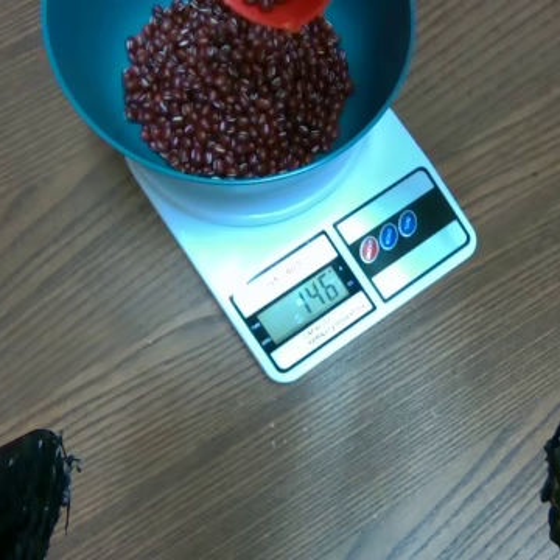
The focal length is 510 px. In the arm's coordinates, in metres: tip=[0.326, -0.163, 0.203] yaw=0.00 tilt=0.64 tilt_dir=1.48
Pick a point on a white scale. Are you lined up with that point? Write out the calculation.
White scale: pixel (316, 248)
Going straight down, the gripper lands at: (286, 401)
Offset right in the image ≈ 0.015 m
Offset up in the image ≈ 0.088 m
Image right, in the arm's axes = (cos(yaw), sin(yaw)) = (cos(0.00), sin(0.00)) = (1.000, 0.000)
Image up, in the arm's axes = (-sin(yaw), cos(yaw)) = (0.000, 1.000)
Move = offset right × image right + offset up × image up = 0.015 × (1.000, 0.000) + 0.088 × (0.000, 1.000) = (0.015, 0.088) m
Goal = tip + move = (0.326, -0.163) + (0.015, 0.088) = (0.341, -0.075) m
Length of the move = √(0.015² + 0.088²) = 0.089 m
Lined up (within 0.02 m)? 0.089 ≥ 0.02, so no
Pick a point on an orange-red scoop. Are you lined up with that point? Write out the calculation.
Orange-red scoop: pixel (291, 22)
Going straight down, the gripper lands at: (286, 401)
Offset right in the image ≈ -0.004 m
Offset up in the image ≈ 0.152 m
Image right, in the arm's axes = (cos(yaw), sin(yaw)) = (cos(0.00), sin(0.00)) = (1.000, 0.000)
Image up, in the arm's axes = (-sin(yaw), cos(yaw)) = (0.000, 1.000)
Move = offset right × image right + offset up × image up = -0.004 × (1.000, 0.000) + 0.152 × (0.000, 1.000) = (-0.004, 0.152) m
Goal = tip + move = (0.326, -0.163) + (-0.004, 0.152) = (0.322, -0.011) m
Length of the move = √((-0.004)² + 0.152²) = 0.152 m
Lined up (within 0.02 m)? 0.152 ≥ 0.02, so no
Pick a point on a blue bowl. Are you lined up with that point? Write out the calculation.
Blue bowl: pixel (87, 25)
Going straight down, the gripper lands at: (286, 401)
Offset right in the image ≈ -0.103 m
Offset up in the image ≈ 0.181 m
Image right, in the arm's axes = (cos(yaw), sin(yaw)) = (cos(0.00), sin(0.00)) = (1.000, 0.000)
Image up, in the arm's axes = (-sin(yaw), cos(yaw)) = (0.000, 1.000)
Move = offset right × image right + offset up × image up = -0.103 × (1.000, 0.000) + 0.181 × (0.000, 1.000) = (-0.103, 0.181) m
Goal = tip + move = (0.326, -0.163) + (-0.103, 0.181) = (0.223, 0.018) m
Length of the move = √((-0.103)² + 0.181²) = 0.208 m
Lined up (within 0.02 m)? 0.208 ≥ 0.02, so no
